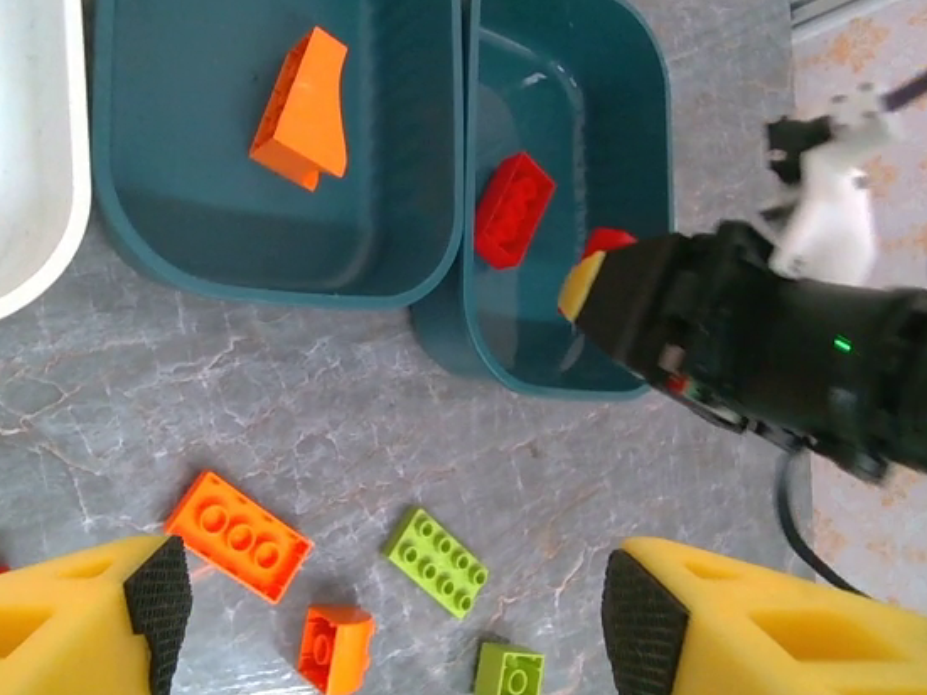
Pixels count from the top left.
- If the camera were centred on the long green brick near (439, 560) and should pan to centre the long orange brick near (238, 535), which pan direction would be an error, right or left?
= right
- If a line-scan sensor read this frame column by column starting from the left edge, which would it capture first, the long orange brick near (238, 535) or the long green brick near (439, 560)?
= the long orange brick
